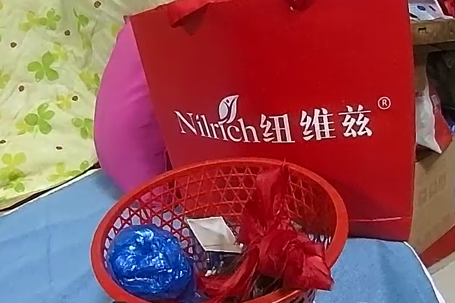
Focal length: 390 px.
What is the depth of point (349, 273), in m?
0.432
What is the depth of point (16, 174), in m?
0.931
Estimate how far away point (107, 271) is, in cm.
30.0
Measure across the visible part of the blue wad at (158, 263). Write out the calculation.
Physical span ~ 7.5 cm
Edges: (106, 258), (196, 267)
Apparent span = sqrt((196 - 106)**2 + (267 - 258)**2) = 90 px
